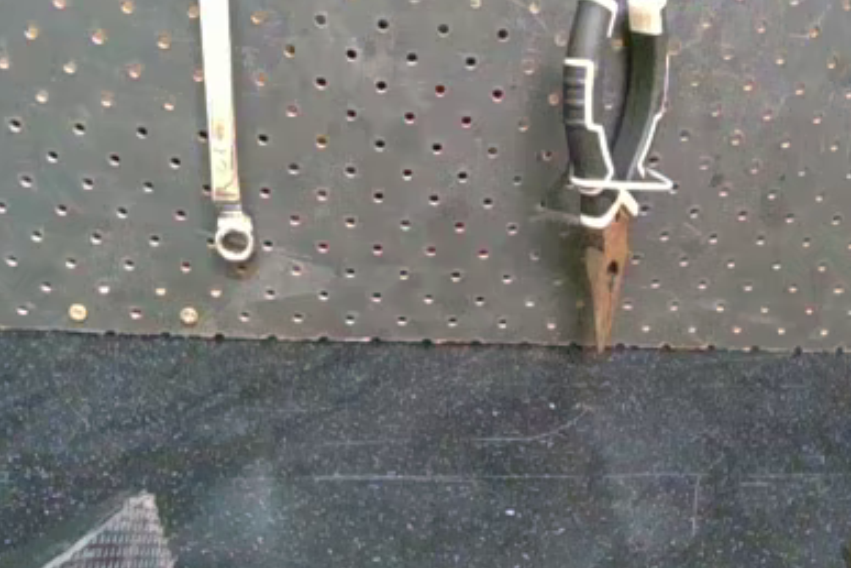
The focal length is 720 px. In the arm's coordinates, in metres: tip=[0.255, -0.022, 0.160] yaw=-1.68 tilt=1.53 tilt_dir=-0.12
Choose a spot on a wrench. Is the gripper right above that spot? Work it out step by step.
Wrench: pixel (214, 47)
Spot straight below the gripper: below the picture
Offset right in the picture ≈ -0.131 m
Offset up in the picture ≈ 0.228 m
Picture right, in the arm's axes = (cos(yaw), sin(yaw)) = (cos(-1.68), sin(-1.68)) = (-0.109, -0.994)
Picture up, in the arm's axes = (-sin(yaw), cos(yaw)) = (0.994, -0.109)
Move = offset right × picture right + offset up × picture up = -0.131 × (-0.109, -0.994) + 0.228 × (0.994, -0.109) = (0.241, 0.105) m
Goal = tip + move = (0.255, -0.022) + (0.241, 0.105) = (0.496, 0.083) m
Distance to move = √(0.241² + 0.105²) = 0.263 m
Lined up (within 0.02 m)? 0.263 ≥ 0.02, so no
